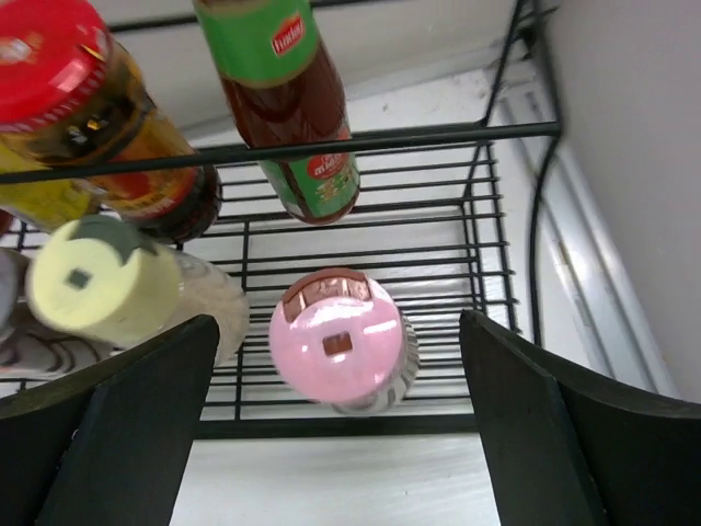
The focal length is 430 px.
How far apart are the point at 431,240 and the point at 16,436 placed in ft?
1.256

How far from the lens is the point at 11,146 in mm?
176

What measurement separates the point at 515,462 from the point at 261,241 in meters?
0.366

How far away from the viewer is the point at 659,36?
1.042 feet

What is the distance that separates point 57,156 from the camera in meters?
0.182

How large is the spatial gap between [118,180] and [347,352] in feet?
0.482

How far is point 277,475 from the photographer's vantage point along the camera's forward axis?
0.367 metres

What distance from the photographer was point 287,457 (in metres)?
0.371

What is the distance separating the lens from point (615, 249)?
16.37 inches

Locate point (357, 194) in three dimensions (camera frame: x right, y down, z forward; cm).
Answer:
(0.3, -4.4, 26.9)

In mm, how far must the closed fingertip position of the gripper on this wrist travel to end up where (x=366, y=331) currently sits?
10

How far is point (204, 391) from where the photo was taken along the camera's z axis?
13.6 centimetres

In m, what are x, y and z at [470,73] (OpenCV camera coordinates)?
(0.129, -0.211, 0.473)

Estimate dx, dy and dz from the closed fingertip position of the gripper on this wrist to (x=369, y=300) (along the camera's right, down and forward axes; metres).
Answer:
(0.011, -0.007, 0.002)

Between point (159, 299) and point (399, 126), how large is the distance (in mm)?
352

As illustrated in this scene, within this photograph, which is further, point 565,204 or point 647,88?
point 565,204

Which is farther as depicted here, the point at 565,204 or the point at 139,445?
the point at 565,204

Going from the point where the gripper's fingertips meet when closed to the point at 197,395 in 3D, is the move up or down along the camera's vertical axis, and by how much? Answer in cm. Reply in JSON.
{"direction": "down", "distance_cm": 2.0}

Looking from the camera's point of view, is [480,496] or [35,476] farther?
[480,496]

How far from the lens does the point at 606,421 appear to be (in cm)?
6.3

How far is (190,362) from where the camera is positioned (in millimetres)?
125

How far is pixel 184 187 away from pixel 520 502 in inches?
8.69

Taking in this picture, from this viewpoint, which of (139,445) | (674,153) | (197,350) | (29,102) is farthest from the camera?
(674,153)

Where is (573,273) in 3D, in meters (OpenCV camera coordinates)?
(0.207, 0.007, 0.403)

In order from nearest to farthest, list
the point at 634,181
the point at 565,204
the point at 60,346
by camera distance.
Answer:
the point at 60,346 < the point at 634,181 < the point at 565,204

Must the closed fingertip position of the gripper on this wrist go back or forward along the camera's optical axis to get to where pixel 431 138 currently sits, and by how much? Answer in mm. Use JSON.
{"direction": "forward", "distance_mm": 30}
